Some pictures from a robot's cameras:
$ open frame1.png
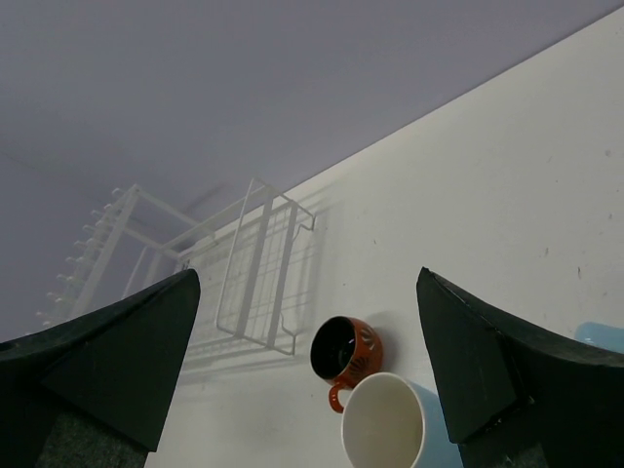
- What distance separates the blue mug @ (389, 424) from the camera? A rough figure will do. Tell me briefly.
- 35 centimetres, roughly.
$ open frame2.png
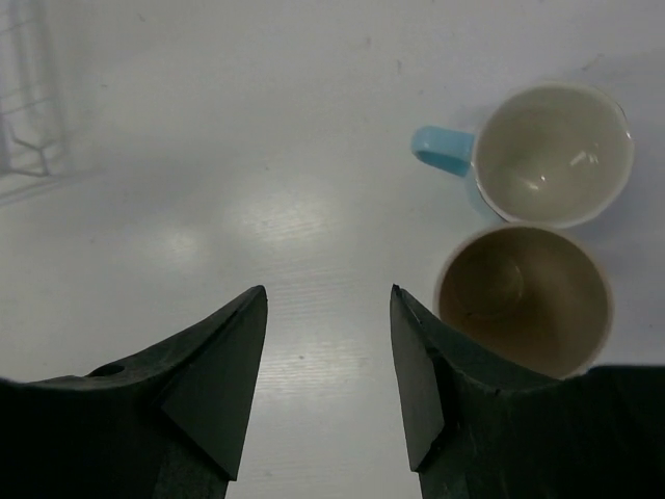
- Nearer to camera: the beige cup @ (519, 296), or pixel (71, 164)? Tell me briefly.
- Closer: the beige cup @ (519, 296)
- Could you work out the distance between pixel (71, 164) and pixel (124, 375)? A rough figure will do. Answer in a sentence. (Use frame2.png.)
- It comes to 44 centimetres.
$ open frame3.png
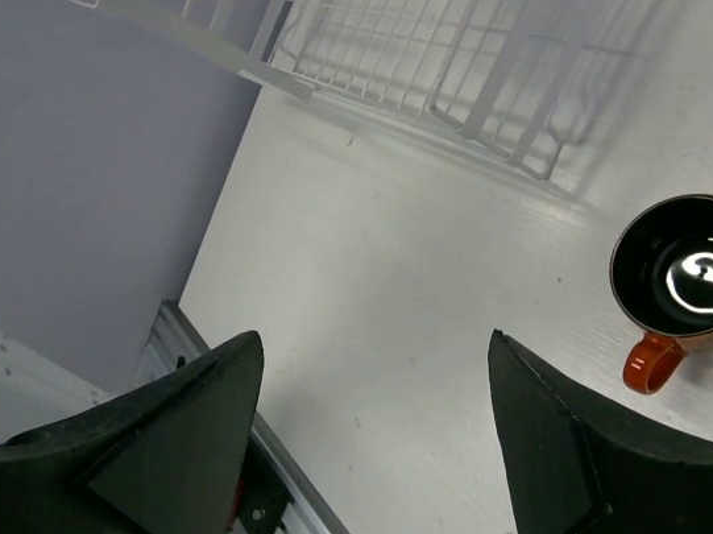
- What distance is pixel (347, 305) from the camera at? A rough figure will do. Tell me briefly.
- 50 centimetres from the camera.
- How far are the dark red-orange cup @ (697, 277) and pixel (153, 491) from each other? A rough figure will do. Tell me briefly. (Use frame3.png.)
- 29 centimetres
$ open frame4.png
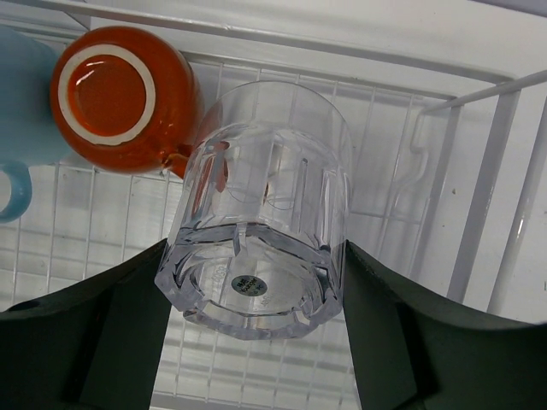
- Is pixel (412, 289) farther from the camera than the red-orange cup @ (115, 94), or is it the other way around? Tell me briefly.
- The red-orange cup @ (115, 94), by depth.
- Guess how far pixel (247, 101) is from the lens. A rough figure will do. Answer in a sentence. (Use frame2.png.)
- It's roughly 38 centimetres from the lens.
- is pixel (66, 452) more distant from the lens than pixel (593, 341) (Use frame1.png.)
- no
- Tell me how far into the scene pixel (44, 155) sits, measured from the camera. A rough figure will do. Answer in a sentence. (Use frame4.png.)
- I'd say 21 centimetres.
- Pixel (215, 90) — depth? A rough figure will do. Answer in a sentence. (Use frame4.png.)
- It's roughly 27 centimetres from the lens.
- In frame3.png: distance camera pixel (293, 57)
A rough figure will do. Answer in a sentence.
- It's 65 centimetres away.
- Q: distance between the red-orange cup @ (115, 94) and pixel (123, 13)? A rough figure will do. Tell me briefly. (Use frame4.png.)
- 4 centimetres
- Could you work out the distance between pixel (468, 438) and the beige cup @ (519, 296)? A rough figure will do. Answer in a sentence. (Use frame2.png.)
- They're about 30 centimetres apart.
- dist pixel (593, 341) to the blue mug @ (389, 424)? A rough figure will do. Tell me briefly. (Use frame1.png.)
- Roughly 19 centimetres in a straight line.
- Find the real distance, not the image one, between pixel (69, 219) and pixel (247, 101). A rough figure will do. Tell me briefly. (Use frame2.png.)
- Approximately 23 centimetres.
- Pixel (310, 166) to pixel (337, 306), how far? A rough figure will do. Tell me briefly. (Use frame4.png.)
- Roughly 5 centimetres.
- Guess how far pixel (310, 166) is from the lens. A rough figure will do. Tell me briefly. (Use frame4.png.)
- Around 13 centimetres.
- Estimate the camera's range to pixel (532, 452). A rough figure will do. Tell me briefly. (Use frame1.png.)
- Approximately 7 centimetres.
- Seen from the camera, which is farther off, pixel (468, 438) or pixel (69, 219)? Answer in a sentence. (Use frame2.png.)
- The farther one is pixel (69, 219).
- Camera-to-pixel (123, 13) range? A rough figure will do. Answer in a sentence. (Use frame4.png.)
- The depth is 16 centimetres.
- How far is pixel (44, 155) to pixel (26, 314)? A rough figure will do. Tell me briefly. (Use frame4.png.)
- Roughly 18 centimetres in a straight line.
